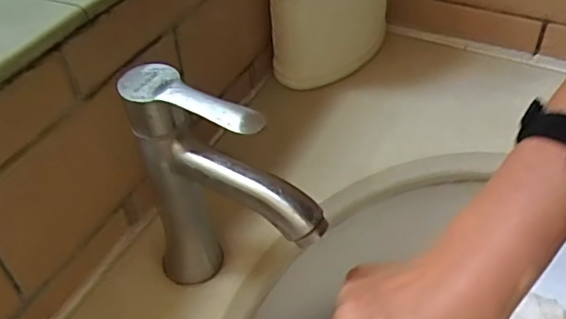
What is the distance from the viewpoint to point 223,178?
337 millimetres

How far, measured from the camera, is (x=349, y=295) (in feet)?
1.073

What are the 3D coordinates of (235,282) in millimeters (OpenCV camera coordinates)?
(-35, 92, 425)

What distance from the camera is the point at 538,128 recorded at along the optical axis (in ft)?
1.109

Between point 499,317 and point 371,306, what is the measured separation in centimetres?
6.8

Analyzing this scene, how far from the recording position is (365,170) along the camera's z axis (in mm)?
503

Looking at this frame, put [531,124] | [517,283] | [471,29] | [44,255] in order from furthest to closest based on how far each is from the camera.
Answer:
[471,29]
[44,255]
[531,124]
[517,283]

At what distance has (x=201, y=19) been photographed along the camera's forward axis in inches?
18.22

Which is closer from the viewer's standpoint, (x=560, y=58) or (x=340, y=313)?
(x=340, y=313)

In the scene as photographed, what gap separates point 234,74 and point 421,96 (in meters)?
0.196

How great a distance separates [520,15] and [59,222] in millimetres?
481

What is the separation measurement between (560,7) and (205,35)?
0.351 m

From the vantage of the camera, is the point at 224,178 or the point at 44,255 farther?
the point at 44,255

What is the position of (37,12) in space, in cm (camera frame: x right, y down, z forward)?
(-14.7, -8.8, 34.1)

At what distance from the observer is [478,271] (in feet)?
1.016

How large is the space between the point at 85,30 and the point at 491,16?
0.428 m

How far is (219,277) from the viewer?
0.429 m

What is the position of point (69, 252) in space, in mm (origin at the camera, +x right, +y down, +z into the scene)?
(-153, 66, 406)

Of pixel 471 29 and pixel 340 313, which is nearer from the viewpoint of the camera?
pixel 340 313

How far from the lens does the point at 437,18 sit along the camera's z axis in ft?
2.029

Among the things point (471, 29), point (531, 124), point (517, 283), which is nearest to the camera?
point (517, 283)

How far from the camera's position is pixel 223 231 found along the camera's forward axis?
1.495 feet

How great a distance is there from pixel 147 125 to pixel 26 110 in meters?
0.072
